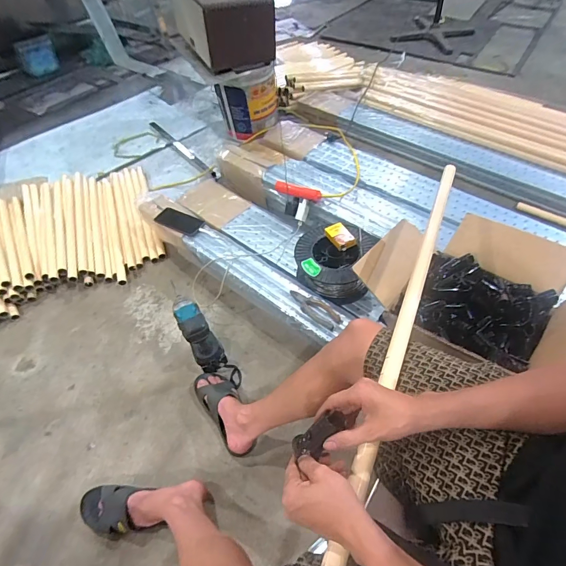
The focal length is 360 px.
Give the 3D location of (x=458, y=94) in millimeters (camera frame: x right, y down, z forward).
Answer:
(812, -854, 1654)

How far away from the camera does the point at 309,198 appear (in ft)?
3.991

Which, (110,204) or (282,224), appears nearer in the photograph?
(282,224)

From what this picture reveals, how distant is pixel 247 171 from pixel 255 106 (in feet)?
1.315

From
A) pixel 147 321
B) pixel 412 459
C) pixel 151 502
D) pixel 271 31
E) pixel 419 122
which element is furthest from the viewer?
pixel 419 122

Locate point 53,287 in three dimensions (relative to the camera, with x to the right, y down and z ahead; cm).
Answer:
(-75.8, 2.3, 130.1)

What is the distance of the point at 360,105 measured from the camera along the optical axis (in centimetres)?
169.9

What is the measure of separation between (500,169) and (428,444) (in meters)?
1.344

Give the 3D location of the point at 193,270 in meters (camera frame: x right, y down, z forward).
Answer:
(-0.295, -0.036, 1.286)

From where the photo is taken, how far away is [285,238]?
1.248 metres

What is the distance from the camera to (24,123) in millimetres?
2019

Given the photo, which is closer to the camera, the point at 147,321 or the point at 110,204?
the point at 147,321

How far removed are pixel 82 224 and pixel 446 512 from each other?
143.3 cm

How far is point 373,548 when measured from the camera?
0.340 meters

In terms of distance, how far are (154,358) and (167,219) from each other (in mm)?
437

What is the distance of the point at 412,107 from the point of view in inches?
64.50

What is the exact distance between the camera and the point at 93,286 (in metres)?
1.273

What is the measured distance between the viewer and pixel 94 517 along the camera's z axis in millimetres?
803

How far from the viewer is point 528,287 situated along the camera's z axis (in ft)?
2.717

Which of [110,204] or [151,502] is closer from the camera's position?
[151,502]

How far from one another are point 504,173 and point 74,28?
7.871 feet

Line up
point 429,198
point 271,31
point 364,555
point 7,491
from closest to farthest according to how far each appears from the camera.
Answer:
point 364,555, point 7,491, point 429,198, point 271,31

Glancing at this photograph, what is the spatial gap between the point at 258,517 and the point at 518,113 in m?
1.837
